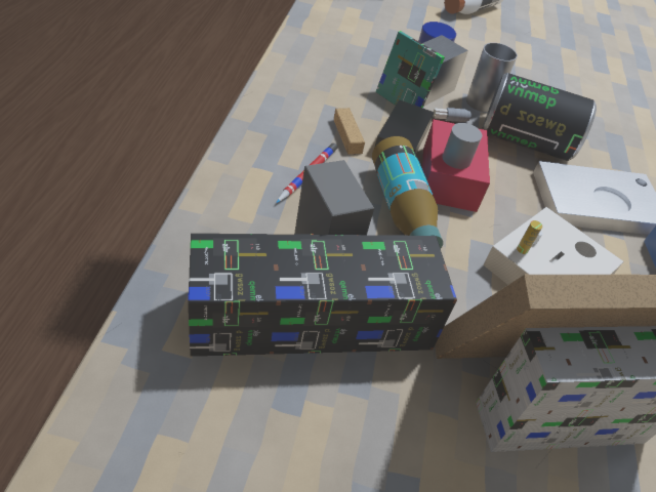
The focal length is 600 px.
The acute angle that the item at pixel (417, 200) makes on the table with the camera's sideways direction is 80°.
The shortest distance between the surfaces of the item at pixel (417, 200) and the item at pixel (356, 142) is 2.5 centimeters.
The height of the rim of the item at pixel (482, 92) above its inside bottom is 7.2 centimeters.
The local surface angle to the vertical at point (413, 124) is 90°.
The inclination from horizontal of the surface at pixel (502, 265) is 90°.
